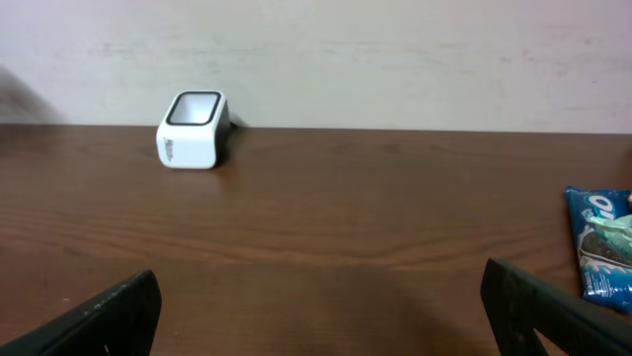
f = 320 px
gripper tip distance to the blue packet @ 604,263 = 13in.
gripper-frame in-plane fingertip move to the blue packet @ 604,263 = 10in right and 5in down.
